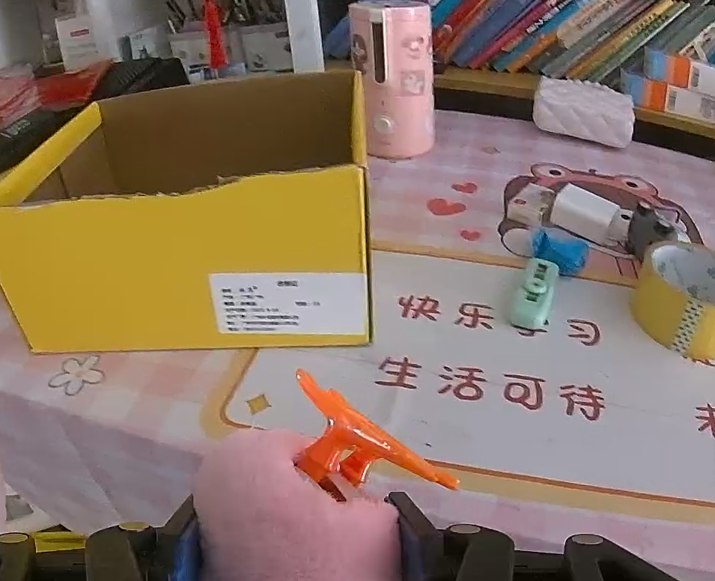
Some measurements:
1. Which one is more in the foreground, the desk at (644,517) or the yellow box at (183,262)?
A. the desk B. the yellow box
A
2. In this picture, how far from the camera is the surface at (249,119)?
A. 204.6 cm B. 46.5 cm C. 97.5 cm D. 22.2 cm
B
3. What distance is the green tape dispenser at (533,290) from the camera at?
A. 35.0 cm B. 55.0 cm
A
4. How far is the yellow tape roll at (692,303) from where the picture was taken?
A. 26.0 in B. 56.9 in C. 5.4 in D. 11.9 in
D
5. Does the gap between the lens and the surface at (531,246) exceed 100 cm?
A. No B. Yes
A
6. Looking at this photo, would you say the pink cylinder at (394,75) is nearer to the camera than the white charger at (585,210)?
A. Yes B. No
B
